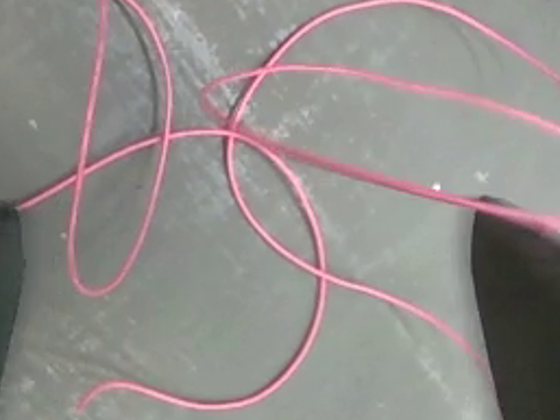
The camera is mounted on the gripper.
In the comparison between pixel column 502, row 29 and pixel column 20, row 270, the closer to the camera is pixel column 20, row 270.
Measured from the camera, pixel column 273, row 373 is 9.3 inches away.
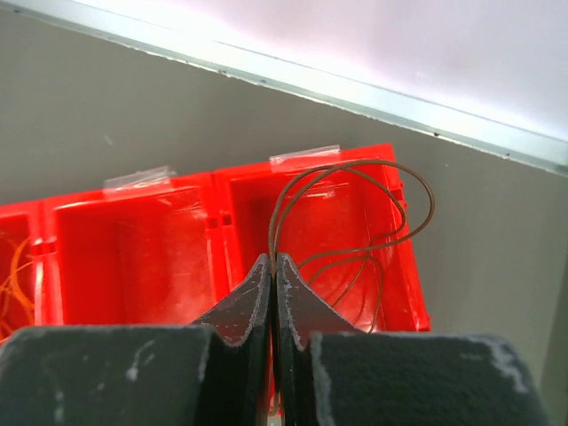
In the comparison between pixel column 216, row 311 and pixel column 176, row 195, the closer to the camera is pixel column 216, row 311.
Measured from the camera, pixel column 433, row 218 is 11.8 inches away.
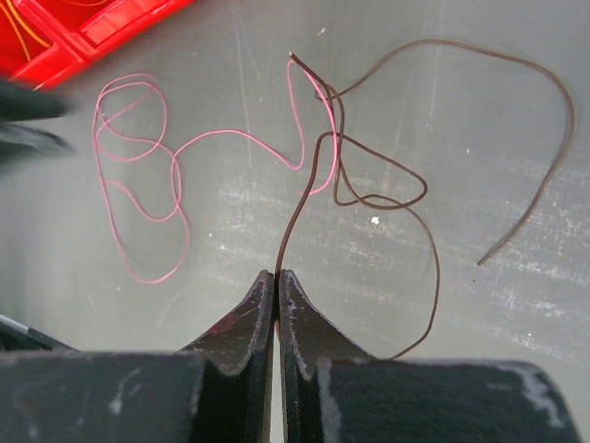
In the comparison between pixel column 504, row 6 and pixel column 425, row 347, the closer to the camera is pixel column 504, row 6.
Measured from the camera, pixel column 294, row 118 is 12.6 inches away.
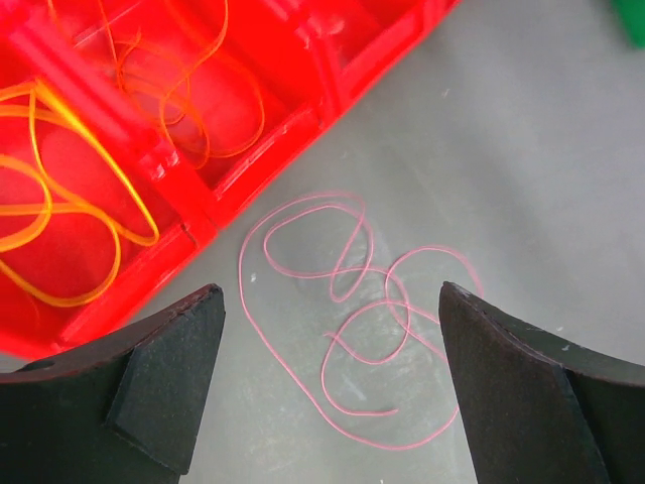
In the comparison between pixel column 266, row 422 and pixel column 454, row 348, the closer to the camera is pixel column 454, row 348.
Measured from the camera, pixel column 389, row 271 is 12.8 inches away.
